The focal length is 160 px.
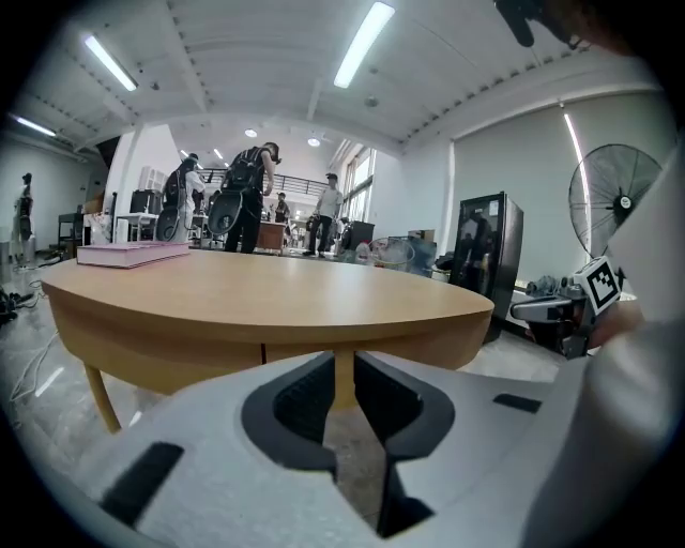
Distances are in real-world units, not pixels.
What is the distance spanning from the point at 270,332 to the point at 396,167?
4027mm

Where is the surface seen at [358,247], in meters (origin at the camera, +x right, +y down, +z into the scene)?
(0.291, -0.413, 2.833)

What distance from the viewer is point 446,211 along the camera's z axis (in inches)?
81.40

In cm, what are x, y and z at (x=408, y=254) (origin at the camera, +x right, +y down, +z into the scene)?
(85.2, -21.5, 196.8)

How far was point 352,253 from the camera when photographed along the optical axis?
2823 mm

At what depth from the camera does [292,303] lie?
146 mm

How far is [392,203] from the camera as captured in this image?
328.4 centimetres

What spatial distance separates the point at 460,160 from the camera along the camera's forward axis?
1852 mm

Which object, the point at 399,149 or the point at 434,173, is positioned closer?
the point at 434,173

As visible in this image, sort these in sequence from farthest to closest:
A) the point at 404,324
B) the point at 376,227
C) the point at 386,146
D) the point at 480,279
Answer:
the point at 376,227
the point at 386,146
the point at 480,279
the point at 404,324

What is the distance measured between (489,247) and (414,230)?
5.958 feet

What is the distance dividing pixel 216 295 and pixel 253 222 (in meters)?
1.669

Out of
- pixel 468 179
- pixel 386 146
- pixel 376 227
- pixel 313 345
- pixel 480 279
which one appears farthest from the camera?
pixel 376 227

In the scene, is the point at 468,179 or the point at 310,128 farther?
the point at 310,128

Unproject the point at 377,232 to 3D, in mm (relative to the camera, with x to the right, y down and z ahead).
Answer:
(860, -924, 3785)

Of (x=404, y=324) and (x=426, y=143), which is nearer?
(x=404, y=324)

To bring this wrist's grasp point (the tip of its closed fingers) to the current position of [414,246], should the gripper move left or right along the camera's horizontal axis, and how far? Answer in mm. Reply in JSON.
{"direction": "right", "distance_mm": 940}

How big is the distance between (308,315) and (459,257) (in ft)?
4.507

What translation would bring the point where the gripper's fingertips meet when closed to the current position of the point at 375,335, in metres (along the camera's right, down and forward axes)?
(0.021, 0.002, 0.021)

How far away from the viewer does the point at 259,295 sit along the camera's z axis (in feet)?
0.494

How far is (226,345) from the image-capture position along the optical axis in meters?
0.095

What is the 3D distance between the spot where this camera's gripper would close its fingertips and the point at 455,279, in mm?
1350

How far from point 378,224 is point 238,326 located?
3970 millimetres

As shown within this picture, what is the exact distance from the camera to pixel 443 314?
16.9 centimetres

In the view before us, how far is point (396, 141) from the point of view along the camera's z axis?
2734 millimetres

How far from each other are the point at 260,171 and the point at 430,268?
2391 millimetres
